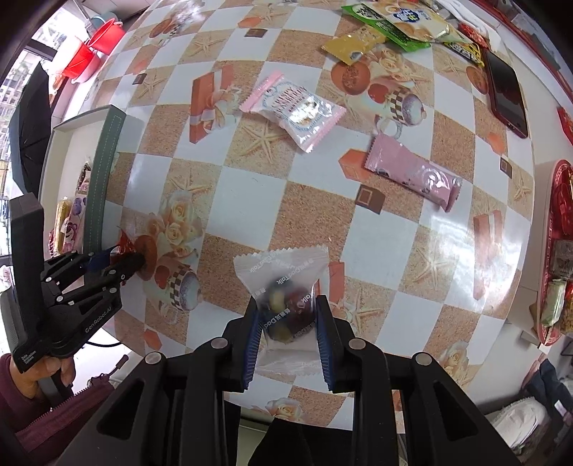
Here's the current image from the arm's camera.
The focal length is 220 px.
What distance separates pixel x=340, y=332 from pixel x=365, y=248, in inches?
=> Roughly 4.3 inches in a straight line.
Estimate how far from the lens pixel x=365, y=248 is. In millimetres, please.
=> I'd estimate 179 millimetres.
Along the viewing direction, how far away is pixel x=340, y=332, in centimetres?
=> Its depth is about 8.6 centimetres.
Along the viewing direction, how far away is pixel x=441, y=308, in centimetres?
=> That's 17.6 centimetres.
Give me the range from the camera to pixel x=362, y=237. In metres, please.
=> Approximately 0.179 metres.
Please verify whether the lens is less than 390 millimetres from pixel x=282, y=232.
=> yep
